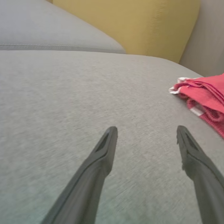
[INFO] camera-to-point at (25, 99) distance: 179 millimetres
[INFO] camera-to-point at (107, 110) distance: 189 millimetres
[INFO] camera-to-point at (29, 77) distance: 217 millimetres
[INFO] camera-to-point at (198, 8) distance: 633 millimetres
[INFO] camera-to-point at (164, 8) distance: 572 millimetres
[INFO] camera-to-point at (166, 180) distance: 133 millimetres
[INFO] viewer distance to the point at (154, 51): 665 millimetres
